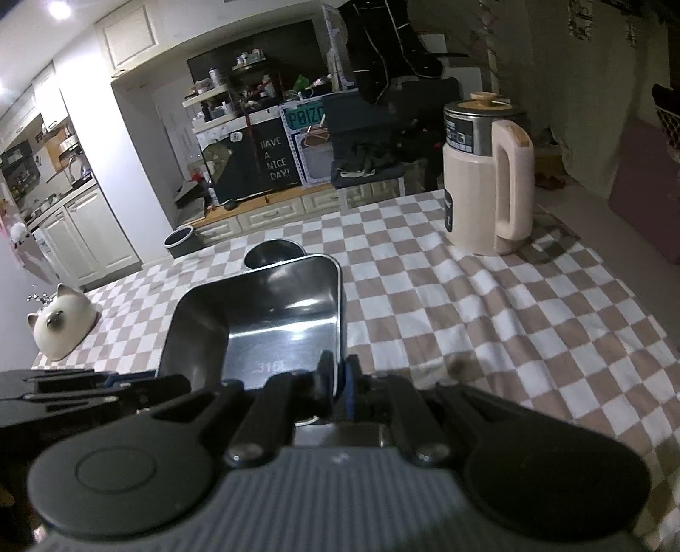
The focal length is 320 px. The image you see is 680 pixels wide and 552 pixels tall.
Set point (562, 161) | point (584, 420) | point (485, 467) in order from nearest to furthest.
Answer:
point (485, 467) → point (584, 420) → point (562, 161)

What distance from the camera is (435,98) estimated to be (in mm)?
1671

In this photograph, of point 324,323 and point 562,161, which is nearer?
point 324,323

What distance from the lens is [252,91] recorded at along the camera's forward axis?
174.0 cm

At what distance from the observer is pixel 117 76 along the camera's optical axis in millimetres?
1308

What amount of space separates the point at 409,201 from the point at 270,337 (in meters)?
0.499

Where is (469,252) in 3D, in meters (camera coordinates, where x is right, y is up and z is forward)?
(0.200, 0.056, 0.458)

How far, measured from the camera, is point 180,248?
1.956 metres

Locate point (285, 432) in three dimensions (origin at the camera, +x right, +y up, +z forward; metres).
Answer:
(-0.012, -0.033, 0.066)

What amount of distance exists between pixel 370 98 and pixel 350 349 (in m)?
1.729

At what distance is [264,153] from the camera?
1945 millimetres

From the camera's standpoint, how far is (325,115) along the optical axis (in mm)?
1697

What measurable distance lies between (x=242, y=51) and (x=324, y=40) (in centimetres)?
58.2

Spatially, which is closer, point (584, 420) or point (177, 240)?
point (584, 420)

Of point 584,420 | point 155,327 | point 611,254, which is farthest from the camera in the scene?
point 611,254

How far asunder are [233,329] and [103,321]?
556mm

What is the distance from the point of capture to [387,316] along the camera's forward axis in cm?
40.4

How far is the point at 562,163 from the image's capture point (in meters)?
2.034

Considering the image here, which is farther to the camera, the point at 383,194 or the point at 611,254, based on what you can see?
the point at 383,194

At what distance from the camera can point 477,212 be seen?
410mm

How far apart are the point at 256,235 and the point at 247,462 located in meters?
0.626

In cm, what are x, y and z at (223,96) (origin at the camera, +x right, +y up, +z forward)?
(-77.8, 127.7, 171.7)

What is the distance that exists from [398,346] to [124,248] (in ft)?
8.521
